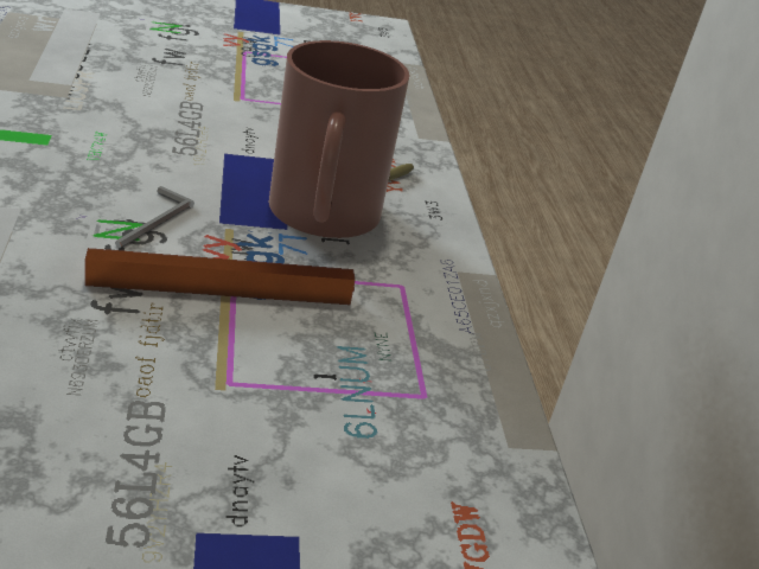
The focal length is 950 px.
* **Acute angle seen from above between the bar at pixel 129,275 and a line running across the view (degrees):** 7
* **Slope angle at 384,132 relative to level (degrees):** 90
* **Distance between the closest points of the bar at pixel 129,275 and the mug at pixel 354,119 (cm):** 3.7
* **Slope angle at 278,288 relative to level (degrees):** 90
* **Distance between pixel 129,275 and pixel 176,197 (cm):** 10.5
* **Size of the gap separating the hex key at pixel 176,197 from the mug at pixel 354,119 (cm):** 5.1
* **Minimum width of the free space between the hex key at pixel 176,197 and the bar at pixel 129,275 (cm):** 2.9
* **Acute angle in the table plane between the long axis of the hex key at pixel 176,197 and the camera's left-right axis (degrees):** 62
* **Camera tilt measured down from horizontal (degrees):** 34
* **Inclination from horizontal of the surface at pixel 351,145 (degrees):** 90
